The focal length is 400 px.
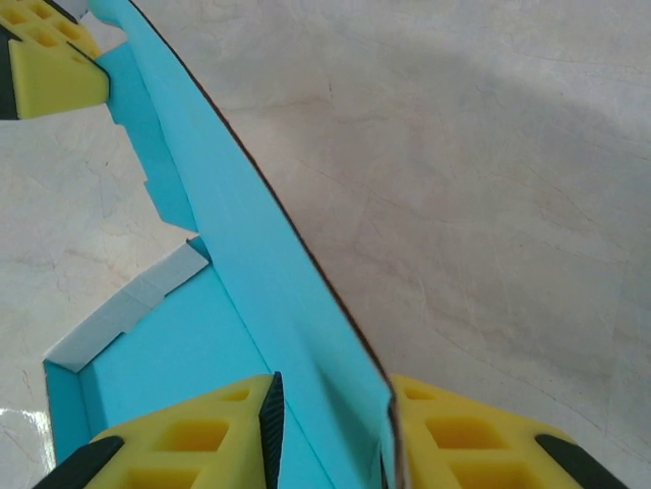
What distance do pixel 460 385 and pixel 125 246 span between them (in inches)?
11.62

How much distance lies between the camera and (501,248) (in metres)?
0.23

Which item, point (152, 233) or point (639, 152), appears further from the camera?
point (152, 233)

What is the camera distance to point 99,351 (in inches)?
12.01

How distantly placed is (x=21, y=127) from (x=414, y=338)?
0.59m

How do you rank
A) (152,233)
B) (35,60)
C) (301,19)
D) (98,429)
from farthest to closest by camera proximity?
(301,19)
(152,233)
(98,429)
(35,60)

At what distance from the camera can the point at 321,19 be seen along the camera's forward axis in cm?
38.7

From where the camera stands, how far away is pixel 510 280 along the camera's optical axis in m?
0.22

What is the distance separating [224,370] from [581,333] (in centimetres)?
20.6

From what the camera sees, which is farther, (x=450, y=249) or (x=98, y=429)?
(x=98, y=429)

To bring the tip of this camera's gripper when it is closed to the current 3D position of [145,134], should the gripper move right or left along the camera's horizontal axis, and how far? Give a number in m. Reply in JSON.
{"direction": "left", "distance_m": 0.095}

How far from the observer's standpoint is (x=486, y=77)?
0.935ft

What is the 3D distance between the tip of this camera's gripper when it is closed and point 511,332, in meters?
0.15

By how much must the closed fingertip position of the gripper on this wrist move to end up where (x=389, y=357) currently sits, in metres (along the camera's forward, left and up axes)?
(0.136, -0.038, -0.028)

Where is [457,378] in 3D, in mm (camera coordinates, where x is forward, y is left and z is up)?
(211, -72, -70)

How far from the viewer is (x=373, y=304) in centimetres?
24.5

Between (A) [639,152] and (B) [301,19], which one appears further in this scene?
(B) [301,19]

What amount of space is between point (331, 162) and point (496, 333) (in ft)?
0.55

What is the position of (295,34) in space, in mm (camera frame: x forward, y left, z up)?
(393, 25, 209)

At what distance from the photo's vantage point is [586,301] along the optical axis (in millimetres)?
203

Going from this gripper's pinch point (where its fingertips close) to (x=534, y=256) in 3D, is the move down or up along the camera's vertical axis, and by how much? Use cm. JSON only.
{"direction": "up", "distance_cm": 2.9}

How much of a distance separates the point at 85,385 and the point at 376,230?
24.5 cm

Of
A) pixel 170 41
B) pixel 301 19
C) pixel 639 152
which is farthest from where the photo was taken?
pixel 170 41

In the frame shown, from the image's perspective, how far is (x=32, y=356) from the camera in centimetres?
33.9

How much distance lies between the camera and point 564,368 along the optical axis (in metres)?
0.20

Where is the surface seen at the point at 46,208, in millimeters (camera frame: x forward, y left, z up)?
(428, 296, 41)

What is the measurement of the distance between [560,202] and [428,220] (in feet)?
0.25
